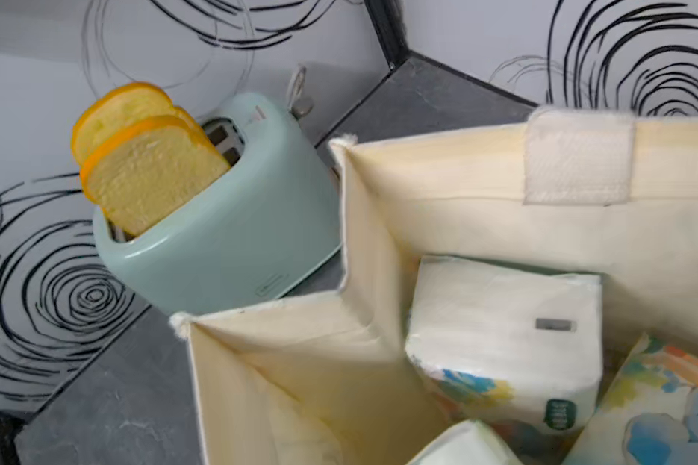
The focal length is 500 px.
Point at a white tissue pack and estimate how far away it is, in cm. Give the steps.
Location: (504, 328)
Edge pixels: (406, 353), (601, 376)
Apparent size = sqrt((601 - 406)**2 + (376 - 353)**2) = 196 px
True size ~ 8.6 cm
Depth = focal length * true size / apparent size = 500 * 8.6 / 196 = 21.9 cm
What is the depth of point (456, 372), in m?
0.227
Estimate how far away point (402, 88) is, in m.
0.712
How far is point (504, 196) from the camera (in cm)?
21.1
